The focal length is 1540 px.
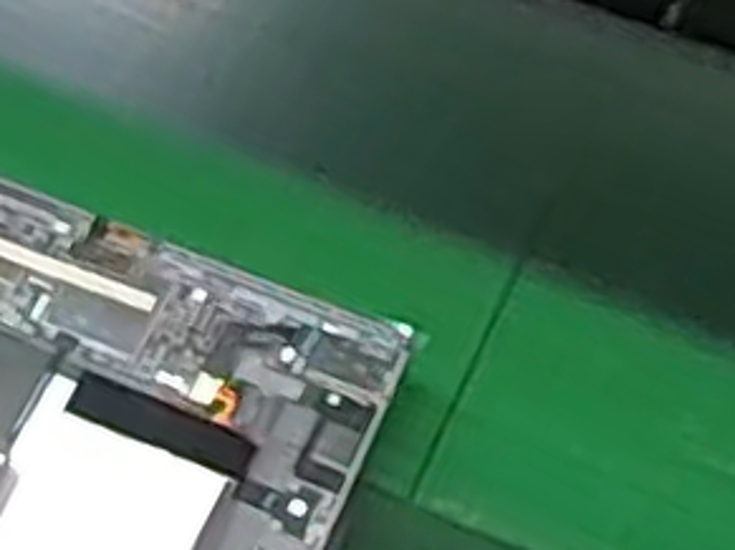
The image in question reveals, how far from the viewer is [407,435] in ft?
1.97

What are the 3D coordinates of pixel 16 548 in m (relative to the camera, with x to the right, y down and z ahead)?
(-0.118, 0.093, 0.510)

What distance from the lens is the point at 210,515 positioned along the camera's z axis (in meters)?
0.53

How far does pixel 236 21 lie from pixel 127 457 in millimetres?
271

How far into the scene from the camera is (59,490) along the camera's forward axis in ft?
1.73

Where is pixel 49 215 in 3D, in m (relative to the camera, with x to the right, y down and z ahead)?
(-0.122, -0.024, 0.591)

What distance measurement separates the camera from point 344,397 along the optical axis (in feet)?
1.84

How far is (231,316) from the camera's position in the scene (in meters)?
0.58

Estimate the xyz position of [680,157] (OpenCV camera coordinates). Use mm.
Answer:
(154, -58, 837)

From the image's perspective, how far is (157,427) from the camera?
546mm

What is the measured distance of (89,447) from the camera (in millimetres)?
538

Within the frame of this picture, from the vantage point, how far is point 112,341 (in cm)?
56.4

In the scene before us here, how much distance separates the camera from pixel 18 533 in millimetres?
513

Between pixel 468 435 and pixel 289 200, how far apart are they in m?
0.14
